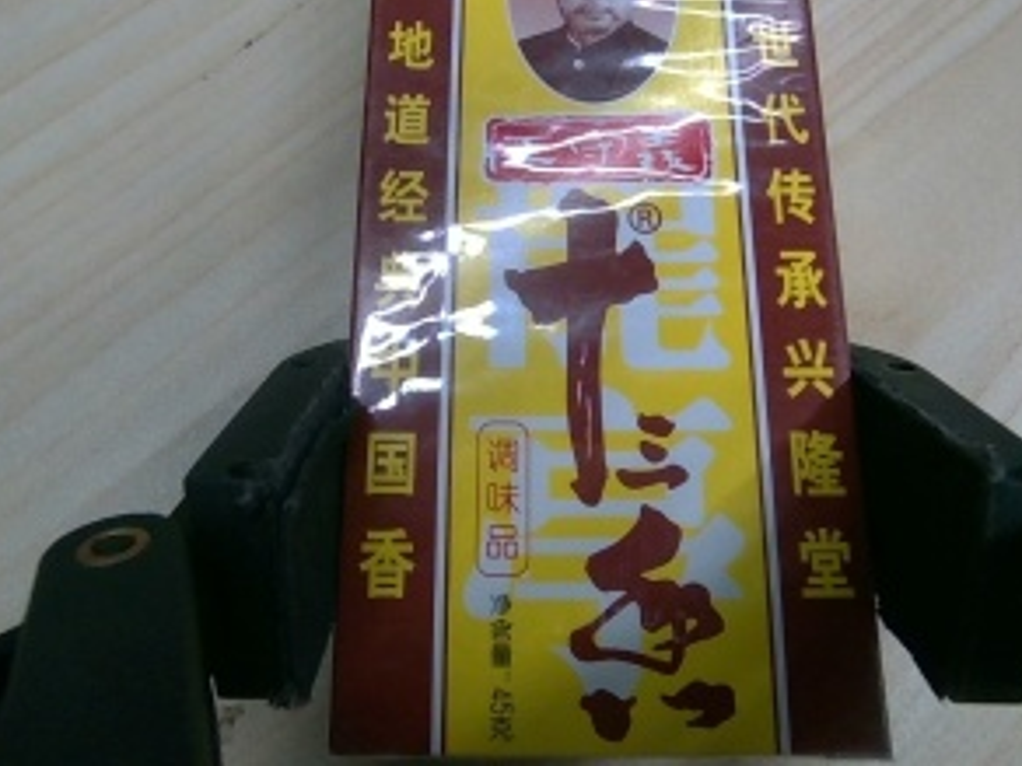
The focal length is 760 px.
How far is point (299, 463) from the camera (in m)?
0.07
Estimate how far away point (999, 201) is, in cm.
11.9
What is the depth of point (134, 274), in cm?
11.8
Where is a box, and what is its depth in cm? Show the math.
Pixel: (603, 571)
Endpoints: (355, 341), (845, 341)
Apparent size = 845 − 355 = 490 px
Real size ≈ 5.2 cm
Distance = focal length × real size ÷ apparent size = 760 × 5.2 ÷ 490 = 8.1 cm
